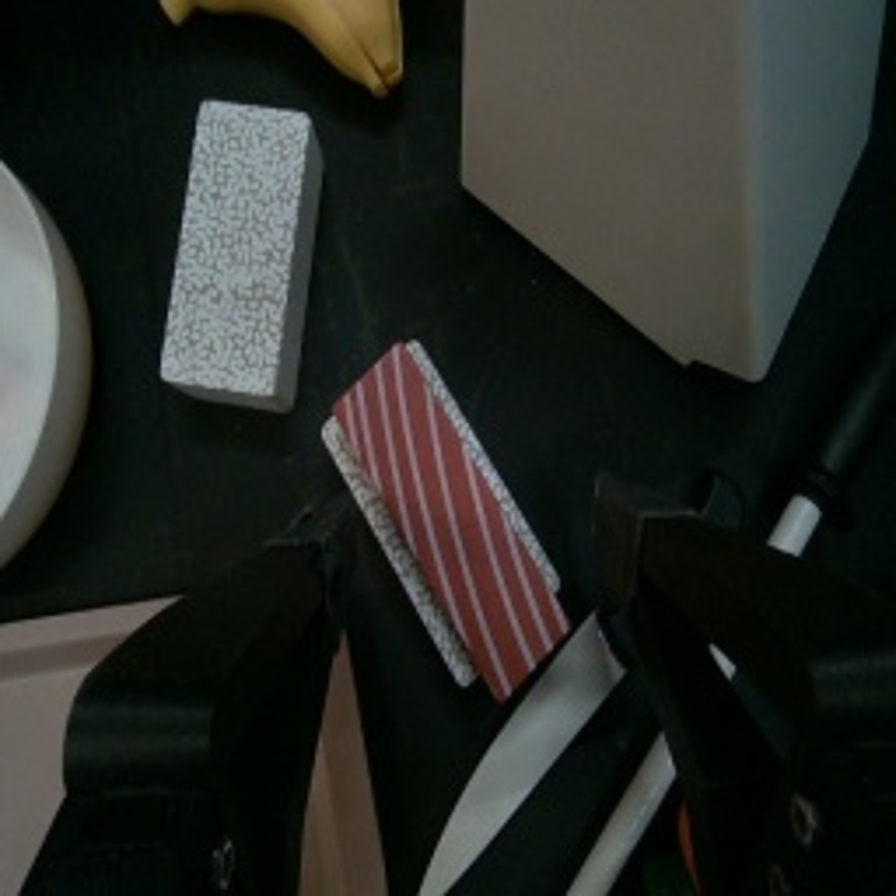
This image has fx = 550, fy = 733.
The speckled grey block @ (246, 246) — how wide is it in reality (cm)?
About 3.3 cm across.
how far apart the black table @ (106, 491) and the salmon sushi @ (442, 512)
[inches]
~3.8 in
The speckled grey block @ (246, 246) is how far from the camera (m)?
About 0.145 m.
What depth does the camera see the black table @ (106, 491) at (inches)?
The black table @ (106, 491) sits about 5.9 in away.
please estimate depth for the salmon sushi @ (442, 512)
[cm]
I'd estimate 12.6 cm.
